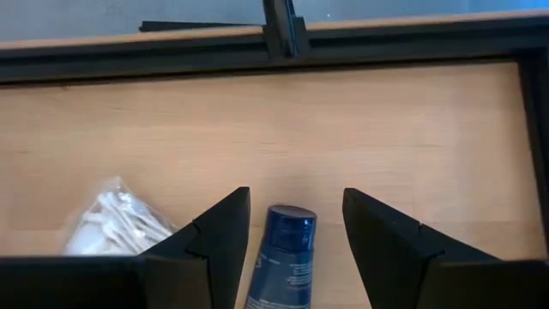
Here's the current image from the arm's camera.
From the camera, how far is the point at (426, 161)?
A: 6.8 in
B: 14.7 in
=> A
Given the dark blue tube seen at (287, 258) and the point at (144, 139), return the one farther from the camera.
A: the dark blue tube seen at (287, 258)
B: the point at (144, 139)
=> B
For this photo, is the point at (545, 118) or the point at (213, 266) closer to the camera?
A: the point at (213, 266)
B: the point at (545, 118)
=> A
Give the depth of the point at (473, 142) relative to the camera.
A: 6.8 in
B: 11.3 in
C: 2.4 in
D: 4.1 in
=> A
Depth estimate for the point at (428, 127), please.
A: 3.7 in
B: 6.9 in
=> B
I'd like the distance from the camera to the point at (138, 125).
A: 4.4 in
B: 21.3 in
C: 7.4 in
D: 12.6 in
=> C
